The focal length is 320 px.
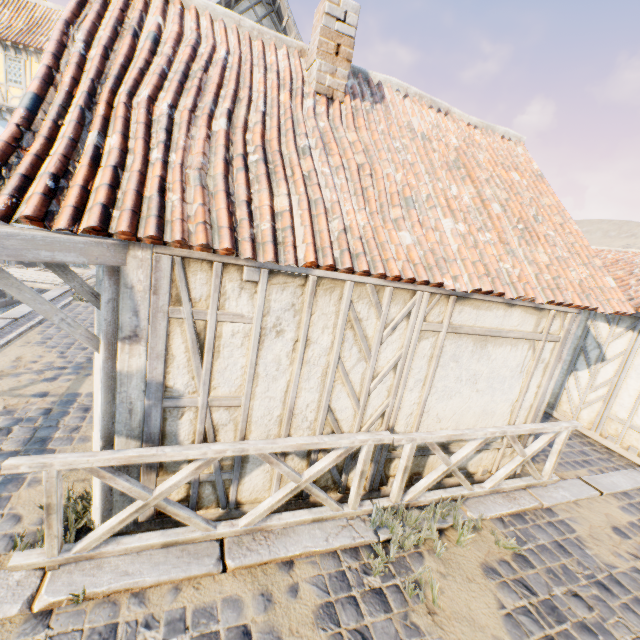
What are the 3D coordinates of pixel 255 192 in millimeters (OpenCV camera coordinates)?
(-643, -1271, 3189)

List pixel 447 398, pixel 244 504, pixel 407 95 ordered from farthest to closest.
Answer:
1. pixel 407 95
2. pixel 447 398
3. pixel 244 504

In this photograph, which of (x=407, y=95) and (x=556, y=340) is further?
(x=407, y=95)

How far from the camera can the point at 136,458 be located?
2.72m

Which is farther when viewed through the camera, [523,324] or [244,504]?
[523,324]

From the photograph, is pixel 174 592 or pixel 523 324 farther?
pixel 523 324

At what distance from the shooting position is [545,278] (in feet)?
14.5

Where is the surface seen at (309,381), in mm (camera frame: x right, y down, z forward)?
(-114, 668, 3475)

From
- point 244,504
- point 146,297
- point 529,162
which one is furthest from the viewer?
point 529,162

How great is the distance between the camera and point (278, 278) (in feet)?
9.94

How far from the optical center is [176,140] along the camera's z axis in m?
3.09

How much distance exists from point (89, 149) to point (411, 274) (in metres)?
3.08

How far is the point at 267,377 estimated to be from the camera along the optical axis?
10.8ft

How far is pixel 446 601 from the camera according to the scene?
3176mm

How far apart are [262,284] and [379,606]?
10.6 feet

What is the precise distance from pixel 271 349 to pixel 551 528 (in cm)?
461

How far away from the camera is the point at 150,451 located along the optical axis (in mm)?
2779

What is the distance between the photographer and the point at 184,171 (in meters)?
2.91

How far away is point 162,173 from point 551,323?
5096 mm

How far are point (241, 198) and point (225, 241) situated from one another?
2.00 feet

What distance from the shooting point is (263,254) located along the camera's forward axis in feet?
9.32

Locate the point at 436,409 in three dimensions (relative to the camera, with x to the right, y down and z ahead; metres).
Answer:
(1.55, 1.19, 4.27)

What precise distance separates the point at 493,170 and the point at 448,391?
4060mm
